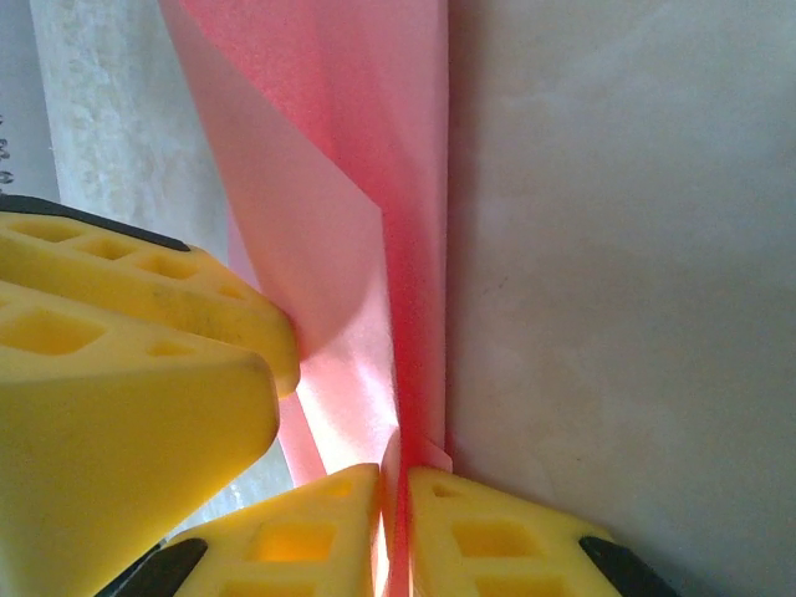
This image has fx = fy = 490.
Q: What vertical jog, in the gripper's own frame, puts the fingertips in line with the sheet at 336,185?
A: Up by 53 millimeters
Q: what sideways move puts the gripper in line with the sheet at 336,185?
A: Left by 12 millimeters
